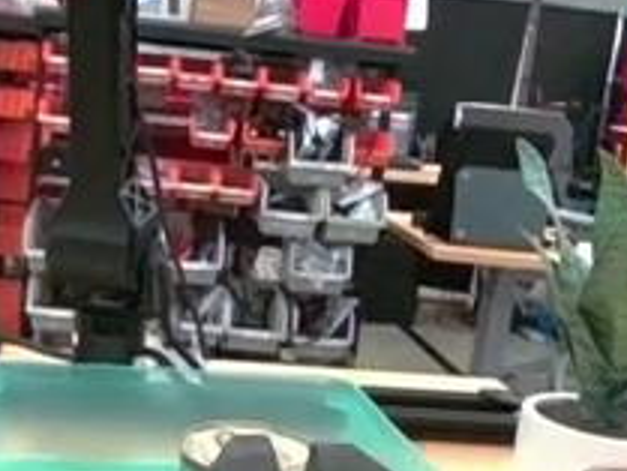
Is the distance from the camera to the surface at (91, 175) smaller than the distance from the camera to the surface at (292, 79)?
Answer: yes
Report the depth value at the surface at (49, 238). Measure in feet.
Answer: 2.3 feet
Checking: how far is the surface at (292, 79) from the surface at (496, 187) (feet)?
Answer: 1.8 feet
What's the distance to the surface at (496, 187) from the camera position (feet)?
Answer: 7.8 feet
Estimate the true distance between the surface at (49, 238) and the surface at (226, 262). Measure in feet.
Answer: 5.6 feet
